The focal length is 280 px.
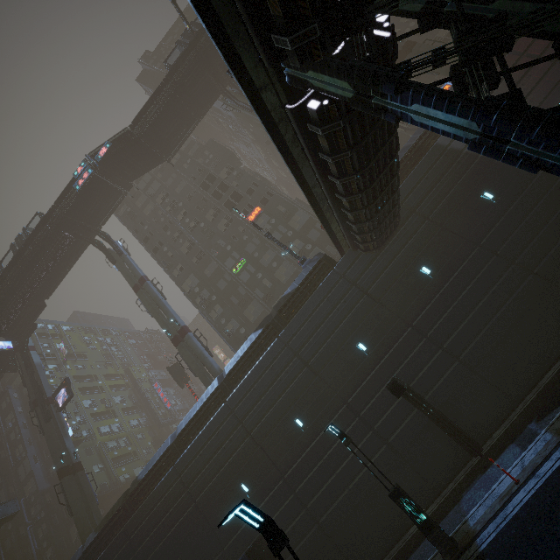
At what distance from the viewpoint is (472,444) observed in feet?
44.9

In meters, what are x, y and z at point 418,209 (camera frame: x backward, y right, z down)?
(-17.86, 8.85, -4.49)

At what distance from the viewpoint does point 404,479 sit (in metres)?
14.8

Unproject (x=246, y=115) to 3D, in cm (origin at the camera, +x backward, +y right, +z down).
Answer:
(-4109, -494, -2408)

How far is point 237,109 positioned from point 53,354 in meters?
56.1

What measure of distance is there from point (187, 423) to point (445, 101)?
76.7 feet

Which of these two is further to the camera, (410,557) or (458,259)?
(458,259)

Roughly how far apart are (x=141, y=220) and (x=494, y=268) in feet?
147

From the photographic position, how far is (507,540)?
8203 millimetres

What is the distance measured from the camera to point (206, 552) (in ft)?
58.3

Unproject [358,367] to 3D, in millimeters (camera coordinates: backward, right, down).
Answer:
(-17062, 4772, 5359)

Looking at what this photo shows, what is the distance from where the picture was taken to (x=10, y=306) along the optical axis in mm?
33594

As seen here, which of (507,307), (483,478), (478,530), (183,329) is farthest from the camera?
(183,329)

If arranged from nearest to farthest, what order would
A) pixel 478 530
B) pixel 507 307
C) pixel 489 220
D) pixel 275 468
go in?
pixel 478 530, pixel 507 307, pixel 489 220, pixel 275 468

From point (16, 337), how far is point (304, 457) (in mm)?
40595

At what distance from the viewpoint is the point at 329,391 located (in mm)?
17359

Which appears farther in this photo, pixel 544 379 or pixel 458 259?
pixel 458 259

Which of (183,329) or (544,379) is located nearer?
(544,379)

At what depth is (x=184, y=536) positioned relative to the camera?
1858cm

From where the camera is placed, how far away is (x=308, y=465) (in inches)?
651

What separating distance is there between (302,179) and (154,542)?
25.1 m

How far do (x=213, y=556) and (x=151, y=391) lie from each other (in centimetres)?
5058

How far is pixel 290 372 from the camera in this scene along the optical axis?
18.4 metres
